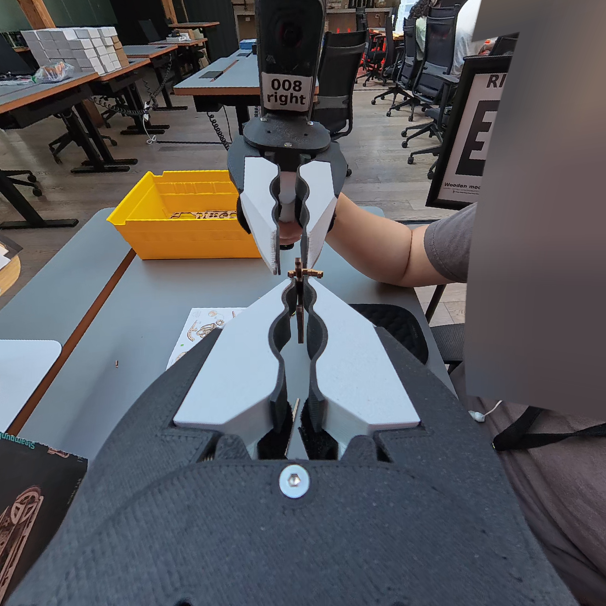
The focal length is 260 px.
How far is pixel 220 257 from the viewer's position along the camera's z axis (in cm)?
54.8

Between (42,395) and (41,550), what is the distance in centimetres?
19.4

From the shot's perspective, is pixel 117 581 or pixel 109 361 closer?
pixel 117 581

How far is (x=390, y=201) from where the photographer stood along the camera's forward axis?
217.8cm

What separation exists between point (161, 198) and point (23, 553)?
64.0cm

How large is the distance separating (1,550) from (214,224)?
445 mm

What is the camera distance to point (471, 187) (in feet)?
2.15

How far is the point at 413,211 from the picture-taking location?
2.07m

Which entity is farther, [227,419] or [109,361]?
[109,361]

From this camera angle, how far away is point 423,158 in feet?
9.04

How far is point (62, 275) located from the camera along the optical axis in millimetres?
517

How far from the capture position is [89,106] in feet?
11.41

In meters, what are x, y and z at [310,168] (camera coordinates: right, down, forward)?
(0.006, -0.102, 0.196)

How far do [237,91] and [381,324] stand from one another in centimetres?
151.0

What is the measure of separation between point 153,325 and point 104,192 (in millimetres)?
2725

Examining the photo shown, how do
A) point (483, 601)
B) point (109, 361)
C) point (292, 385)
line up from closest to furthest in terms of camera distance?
point (483, 601), point (292, 385), point (109, 361)

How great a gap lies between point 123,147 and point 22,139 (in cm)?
153.9

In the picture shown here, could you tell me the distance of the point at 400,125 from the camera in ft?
11.61

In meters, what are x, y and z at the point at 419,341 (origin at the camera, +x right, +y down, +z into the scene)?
(0.179, 0.060, 0.394)

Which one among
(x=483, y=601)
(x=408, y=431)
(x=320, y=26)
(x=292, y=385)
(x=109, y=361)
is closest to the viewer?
(x=483, y=601)

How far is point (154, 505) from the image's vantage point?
1.85 inches

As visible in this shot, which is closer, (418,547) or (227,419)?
(418,547)

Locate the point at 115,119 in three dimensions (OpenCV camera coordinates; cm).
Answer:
(-283.4, -277.9, 388.7)
